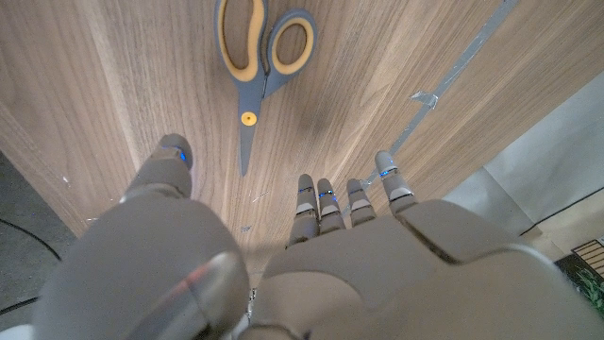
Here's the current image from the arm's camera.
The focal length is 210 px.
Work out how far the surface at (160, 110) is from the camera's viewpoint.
about 0.219 meters
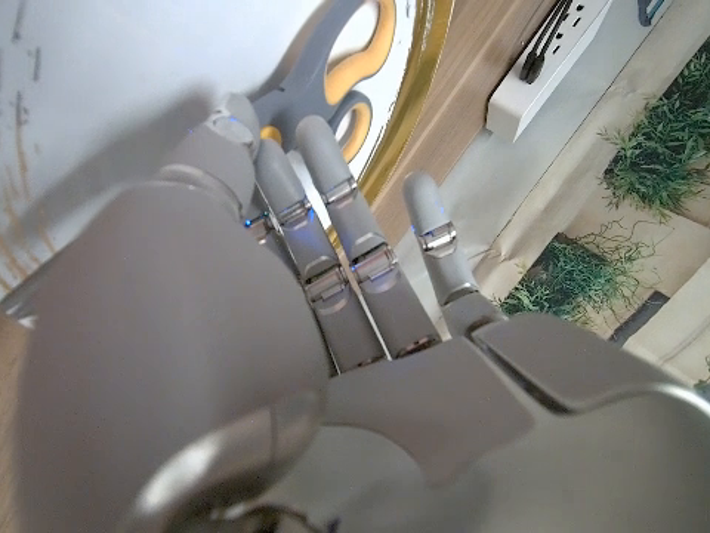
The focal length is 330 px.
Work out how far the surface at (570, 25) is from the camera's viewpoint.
about 0.391 meters
